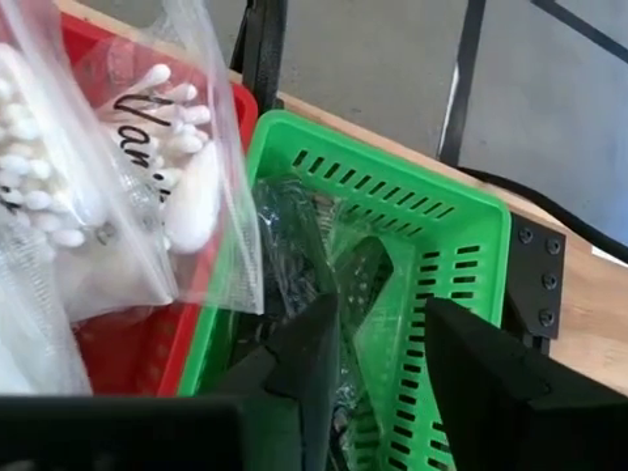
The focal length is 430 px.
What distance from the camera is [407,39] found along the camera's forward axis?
137.7 centimetres

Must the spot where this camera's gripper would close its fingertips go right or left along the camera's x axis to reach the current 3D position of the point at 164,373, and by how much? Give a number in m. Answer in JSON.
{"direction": "left", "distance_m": 0.061}

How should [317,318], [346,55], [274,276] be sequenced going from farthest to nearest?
[346,55] → [274,276] → [317,318]

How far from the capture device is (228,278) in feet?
0.374

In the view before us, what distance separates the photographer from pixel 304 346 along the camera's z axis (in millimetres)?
75

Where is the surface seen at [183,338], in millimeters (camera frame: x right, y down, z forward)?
(-38, 31, 129)

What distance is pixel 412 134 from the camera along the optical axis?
1316mm

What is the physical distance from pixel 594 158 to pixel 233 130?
189.0 cm

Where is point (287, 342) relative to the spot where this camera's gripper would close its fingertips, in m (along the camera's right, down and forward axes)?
(-0.022, 0.000, -0.031)

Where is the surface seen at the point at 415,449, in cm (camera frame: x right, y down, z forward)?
(4.4, 9.3, 18.2)

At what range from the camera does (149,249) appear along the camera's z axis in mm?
108

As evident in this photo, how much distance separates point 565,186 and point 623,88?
66.5 cm

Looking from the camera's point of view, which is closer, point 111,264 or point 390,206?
point 111,264

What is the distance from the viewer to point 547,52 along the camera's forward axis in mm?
1625

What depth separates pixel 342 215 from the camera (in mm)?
198

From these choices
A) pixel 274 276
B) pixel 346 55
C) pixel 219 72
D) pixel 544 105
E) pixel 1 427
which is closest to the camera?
pixel 1 427

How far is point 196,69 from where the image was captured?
123mm

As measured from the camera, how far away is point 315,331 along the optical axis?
8.1 cm

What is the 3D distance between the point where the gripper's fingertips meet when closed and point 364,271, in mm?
98

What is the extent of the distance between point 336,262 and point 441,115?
1.302m

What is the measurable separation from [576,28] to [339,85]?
1231 millimetres

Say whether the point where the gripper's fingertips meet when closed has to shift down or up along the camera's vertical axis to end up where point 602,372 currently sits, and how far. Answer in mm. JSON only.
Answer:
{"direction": "down", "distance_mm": 68}

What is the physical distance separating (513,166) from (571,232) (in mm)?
1314

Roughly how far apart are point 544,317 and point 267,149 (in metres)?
0.170

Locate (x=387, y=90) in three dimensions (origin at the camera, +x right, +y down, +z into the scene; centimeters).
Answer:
(23.1, -44.9, 131.2)

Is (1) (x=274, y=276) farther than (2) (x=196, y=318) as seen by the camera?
Yes

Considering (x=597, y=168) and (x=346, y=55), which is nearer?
(x=346, y=55)
